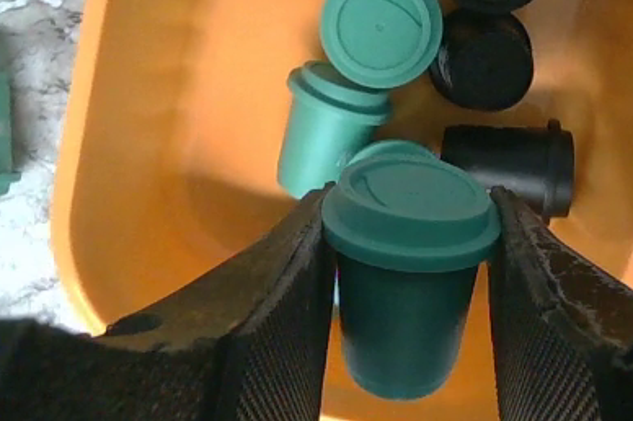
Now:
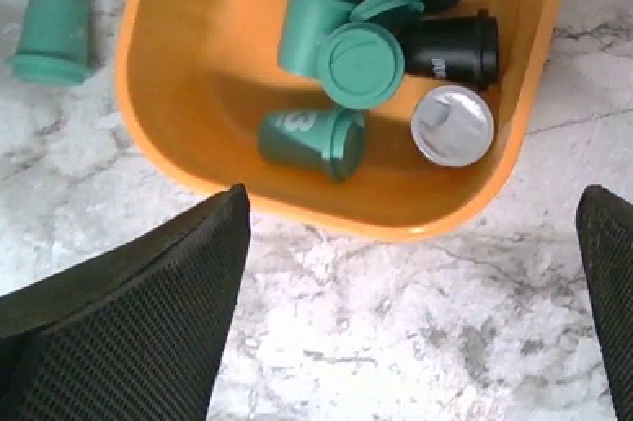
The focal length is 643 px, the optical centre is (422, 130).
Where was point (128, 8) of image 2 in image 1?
[66, 148]
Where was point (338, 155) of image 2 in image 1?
hidden
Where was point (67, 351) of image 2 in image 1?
on the gripper
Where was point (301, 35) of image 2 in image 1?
[310, 152]
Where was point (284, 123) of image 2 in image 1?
hidden
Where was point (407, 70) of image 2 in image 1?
hidden
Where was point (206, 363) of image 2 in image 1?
on the gripper
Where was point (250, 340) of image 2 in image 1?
out of view
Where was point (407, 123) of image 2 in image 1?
hidden
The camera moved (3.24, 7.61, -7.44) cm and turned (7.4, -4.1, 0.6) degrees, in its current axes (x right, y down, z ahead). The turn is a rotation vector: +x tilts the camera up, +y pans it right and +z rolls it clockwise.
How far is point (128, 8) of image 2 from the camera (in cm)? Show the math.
Match in image 1: (66, 148)
Lens distortion: small
With the camera's turn undone = (66, 148) rotated by (-7.4, 4.1, -0.6) degrees = (121, 233)
Shift in y = 233 − 8 = 225 px
Pixels from centre = 233 − 130 = 103 px
Depth = (focal length × move down − pixels from centre × move ahead) / shift = (643 × 7.61 − 103 × (-7.44)) / 225 = (4893.23 − (-766.32)) / 225 = 5659.55 / 225 = 25.2 cm
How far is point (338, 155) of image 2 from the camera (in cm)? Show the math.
Match in image 1: hidden, so can't triangulate
Estimated depth ≈ 27.8 cm
